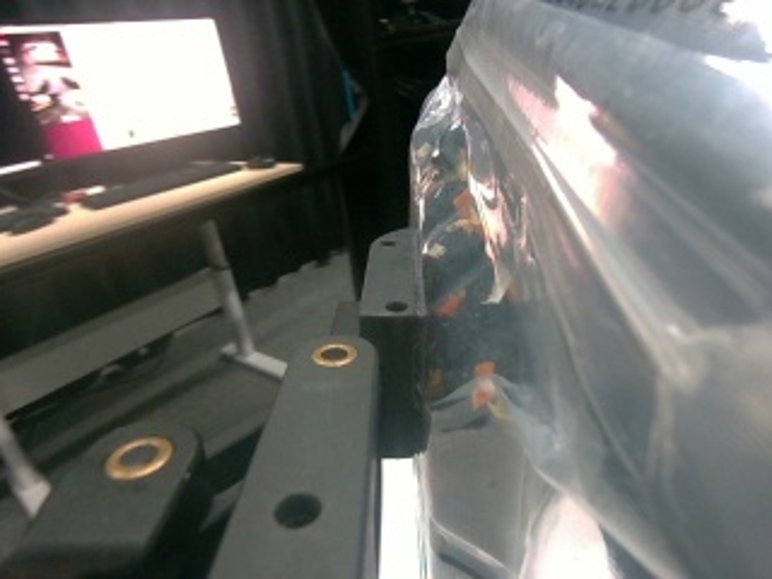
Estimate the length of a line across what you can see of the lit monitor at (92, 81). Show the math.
Actual size: about 58.7 cm
Edges: (20, 95), (224, 56)
Size in the image = sqrt((224 - 20)^2 + (95 - 56)^2) = 208 px
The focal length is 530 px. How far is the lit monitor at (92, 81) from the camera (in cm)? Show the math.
Depth = focal length * actual size / size in the image = 530 * 58.7 / 208 = 149.6 cm
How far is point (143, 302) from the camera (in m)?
1.700
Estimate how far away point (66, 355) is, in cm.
151.3
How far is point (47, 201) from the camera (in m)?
1.381
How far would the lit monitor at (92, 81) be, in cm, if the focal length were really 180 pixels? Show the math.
Depth = focal length * actual size / size in the image = 180 * 58.7 / 208 = 50.8 cm
